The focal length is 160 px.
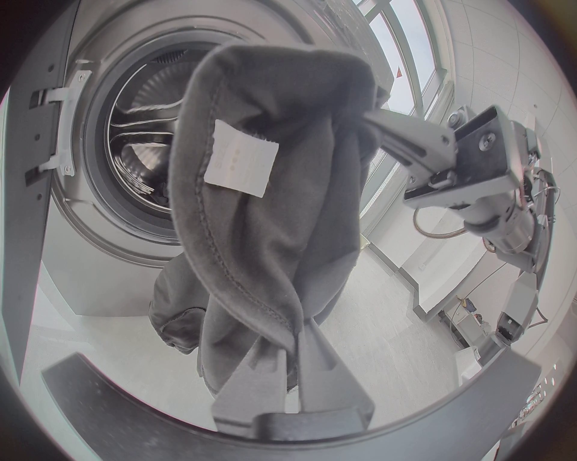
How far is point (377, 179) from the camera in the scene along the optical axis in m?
1.718

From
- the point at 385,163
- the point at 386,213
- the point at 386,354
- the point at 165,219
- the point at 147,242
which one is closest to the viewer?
the point at 147,242

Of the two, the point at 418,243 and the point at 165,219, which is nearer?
the point at 165,219

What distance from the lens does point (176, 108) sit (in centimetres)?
28.2

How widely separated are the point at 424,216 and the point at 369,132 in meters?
2.338

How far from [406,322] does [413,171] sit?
1558mm

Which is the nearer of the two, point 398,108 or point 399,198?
point 398,108

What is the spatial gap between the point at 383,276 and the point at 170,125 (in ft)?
6.840

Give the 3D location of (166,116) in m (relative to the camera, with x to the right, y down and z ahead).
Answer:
(-0.318, -0.298, 0.284)

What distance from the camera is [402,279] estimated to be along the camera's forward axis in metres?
1.923

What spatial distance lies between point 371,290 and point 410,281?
1438mm

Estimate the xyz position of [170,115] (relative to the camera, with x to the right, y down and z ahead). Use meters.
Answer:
(-0.306, -0.301, 0.287)

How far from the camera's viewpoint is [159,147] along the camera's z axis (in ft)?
1.096

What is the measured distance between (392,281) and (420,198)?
2027 millimetres

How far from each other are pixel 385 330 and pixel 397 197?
5.788ft

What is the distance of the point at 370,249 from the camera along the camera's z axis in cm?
224.0

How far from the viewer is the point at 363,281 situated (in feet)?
4.085

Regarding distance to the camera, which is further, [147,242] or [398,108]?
[398,108]

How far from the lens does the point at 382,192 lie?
1.787 m

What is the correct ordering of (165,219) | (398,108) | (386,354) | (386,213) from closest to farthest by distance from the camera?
(165,219), (386,354), (398,108), (386,213)

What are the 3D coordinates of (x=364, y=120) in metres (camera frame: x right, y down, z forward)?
(0.046, -0.067, 0.076)

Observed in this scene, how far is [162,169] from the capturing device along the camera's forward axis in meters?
0.383

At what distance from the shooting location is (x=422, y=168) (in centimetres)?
8.2
